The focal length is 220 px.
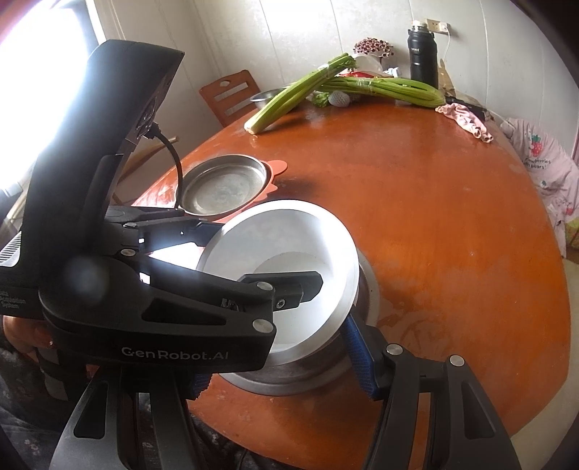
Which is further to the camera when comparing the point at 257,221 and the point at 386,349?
the point at 257,221

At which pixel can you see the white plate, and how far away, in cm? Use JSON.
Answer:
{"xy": [285, 249], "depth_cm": 17.3}

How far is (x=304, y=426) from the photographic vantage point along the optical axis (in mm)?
135

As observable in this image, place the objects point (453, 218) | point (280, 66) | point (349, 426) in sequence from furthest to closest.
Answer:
point (280, 66) → point (453, 218) → point (349, 426)

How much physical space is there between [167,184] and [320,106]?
1.577 feet

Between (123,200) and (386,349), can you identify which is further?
(123,200)

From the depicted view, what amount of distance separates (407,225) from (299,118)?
0.449 metres

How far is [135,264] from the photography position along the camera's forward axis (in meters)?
0.076

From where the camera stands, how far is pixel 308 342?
9.7 cm

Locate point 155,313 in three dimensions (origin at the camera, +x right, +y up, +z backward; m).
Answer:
(-0.041, -0.021, -0.059)

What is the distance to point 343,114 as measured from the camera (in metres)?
0.494

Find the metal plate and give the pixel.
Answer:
(318, 376)

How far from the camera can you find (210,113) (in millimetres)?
1251

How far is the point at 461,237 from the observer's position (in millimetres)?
205

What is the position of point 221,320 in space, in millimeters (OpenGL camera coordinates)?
(-21, -25, -69)

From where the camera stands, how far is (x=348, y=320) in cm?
10.0

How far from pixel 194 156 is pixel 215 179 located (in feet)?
0.868

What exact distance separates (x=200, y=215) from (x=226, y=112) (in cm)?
110.9

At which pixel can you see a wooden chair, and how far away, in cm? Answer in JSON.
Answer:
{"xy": [231, 94], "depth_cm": 106.9}

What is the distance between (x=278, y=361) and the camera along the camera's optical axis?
93 mm
